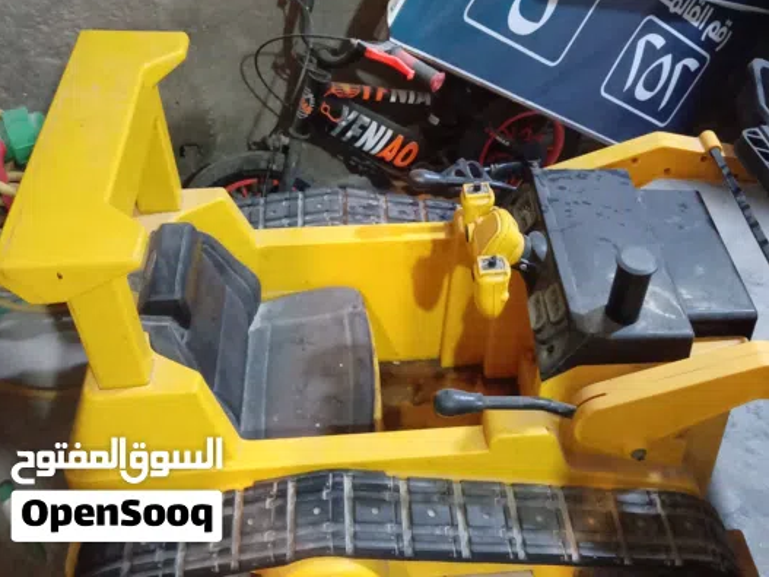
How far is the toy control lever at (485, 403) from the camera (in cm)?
96.5
